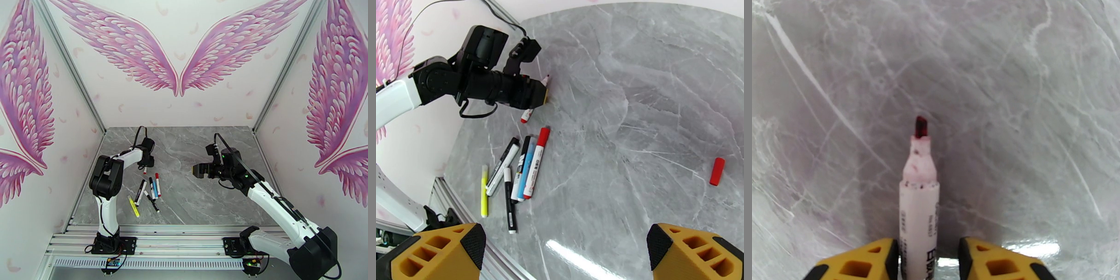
Estimate the real-world distance between the point at (x=811, y=247) and the red marker at (x=919, y=210). Use centimetres. No need to be exact. Don't use digits.
=> Eight centimetres
From the point at (x=1088, y=46), how far is the point at (x=785, y=245) (centimetres)? No need to be exact. Don't use digits.
=> Twenty-one centimetres
What's the z-distance of the red marker at (x=919, y=210) from the camera (centimetres)? No need to be exact. Don't use digits.
=> Seven centimetres
Give me the range from the camera to the point at (x=1080, y=202). Use centimetres. No need to be exact. Don't use digits.
=> Nine centimetres
